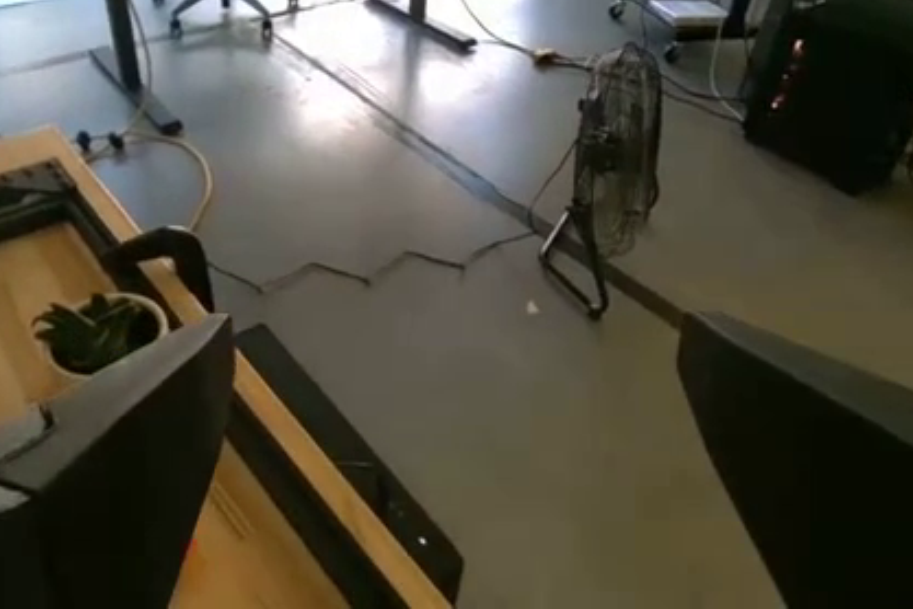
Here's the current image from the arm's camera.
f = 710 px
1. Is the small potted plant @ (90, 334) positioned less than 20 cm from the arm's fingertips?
no
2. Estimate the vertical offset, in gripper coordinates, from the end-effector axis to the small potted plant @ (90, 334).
16.9 cm down
